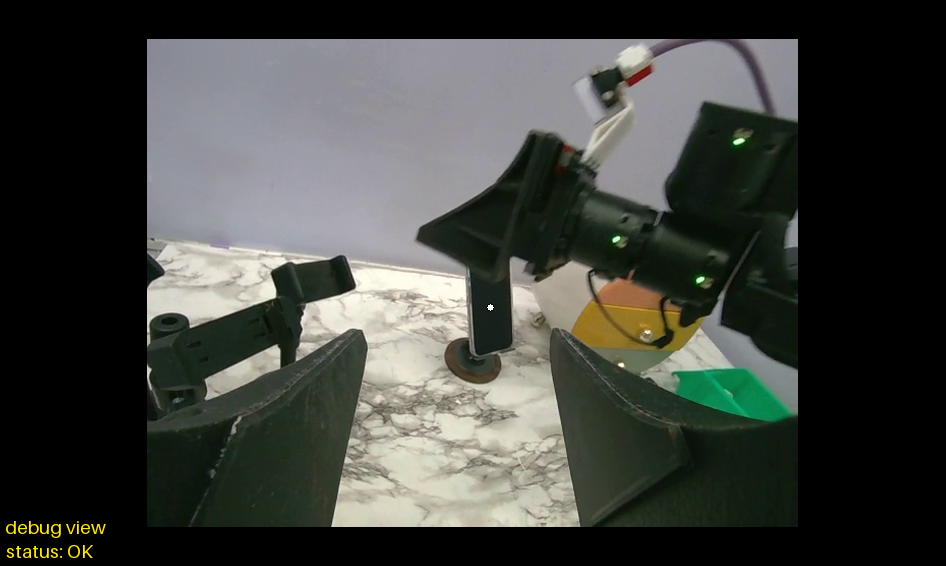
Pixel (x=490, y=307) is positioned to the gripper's right.
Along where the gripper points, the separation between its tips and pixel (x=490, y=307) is 268 millimeters.
